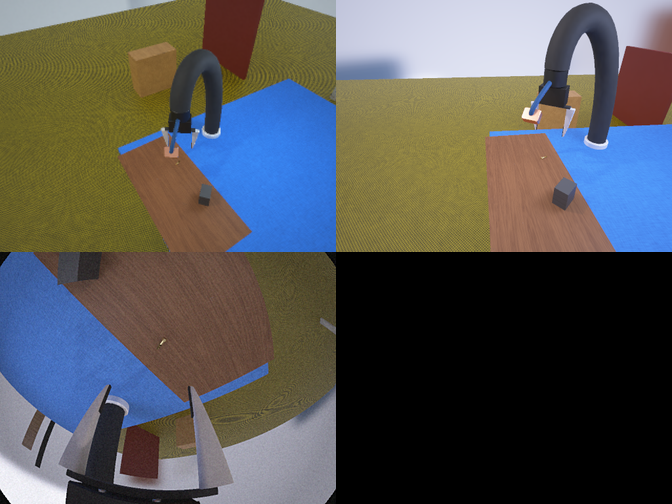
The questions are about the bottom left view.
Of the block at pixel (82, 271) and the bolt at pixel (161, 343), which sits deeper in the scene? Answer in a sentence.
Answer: That's the bolt.
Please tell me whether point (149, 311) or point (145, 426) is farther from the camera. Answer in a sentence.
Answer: I'd go with point (145, 426).
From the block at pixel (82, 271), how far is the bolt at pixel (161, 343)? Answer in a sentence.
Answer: I'd say 0.175 m.
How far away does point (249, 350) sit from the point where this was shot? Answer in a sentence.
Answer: That's 0.224 m.
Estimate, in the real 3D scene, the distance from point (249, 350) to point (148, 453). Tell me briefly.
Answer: Around 2.461 m, point to point.
